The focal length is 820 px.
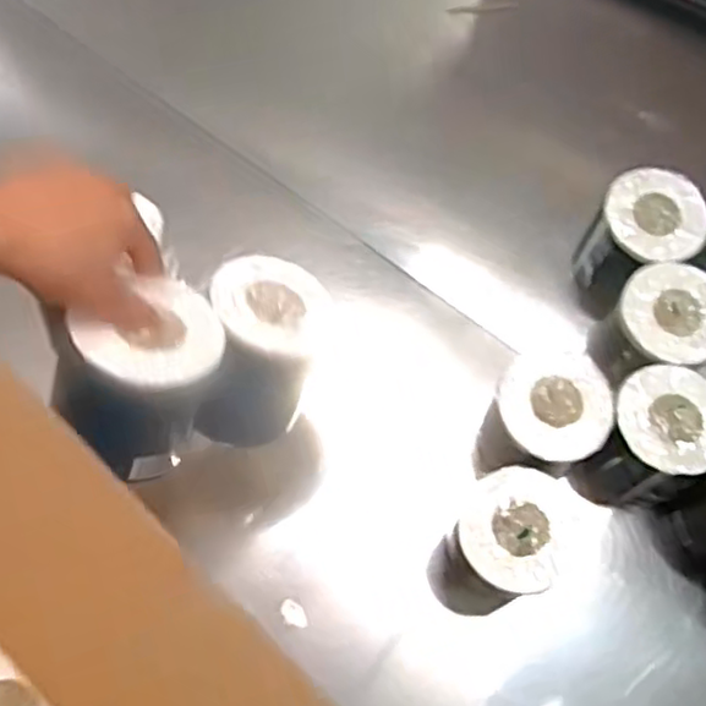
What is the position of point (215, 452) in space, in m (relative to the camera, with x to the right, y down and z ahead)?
(-0.129, 0.093, 0.776)

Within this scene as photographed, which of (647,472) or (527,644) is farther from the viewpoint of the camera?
(527,644)

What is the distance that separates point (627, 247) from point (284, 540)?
1.431 ft

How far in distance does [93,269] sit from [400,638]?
0.489 metres

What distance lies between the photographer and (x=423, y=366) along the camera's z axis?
829mm

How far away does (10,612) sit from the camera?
1.375 ft

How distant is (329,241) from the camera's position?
2.745 ft

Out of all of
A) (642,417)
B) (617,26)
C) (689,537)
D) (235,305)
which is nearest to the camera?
(235,305)

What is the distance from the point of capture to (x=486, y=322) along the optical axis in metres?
0.802

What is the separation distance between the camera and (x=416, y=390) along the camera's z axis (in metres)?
0.832

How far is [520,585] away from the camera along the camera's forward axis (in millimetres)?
602

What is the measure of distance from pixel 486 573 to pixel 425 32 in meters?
0.646

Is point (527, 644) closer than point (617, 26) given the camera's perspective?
Yes

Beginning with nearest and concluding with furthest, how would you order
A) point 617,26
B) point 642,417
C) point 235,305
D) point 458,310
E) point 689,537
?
point 235,305
point 642,417
point 689,537
point 458,310
point 617,26

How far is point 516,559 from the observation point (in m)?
0.611

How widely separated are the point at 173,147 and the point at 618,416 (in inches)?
21.27

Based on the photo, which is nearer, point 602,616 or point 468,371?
point 602,616

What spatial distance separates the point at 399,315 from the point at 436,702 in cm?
36.7

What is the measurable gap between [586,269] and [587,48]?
37.5cm

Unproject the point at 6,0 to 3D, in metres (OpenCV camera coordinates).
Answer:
(-0.406, -0.414, 0.960)

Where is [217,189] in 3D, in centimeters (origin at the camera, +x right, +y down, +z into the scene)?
(-14.3, -17.3, 86.2)

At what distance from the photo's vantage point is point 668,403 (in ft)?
2.148

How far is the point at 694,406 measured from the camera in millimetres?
651
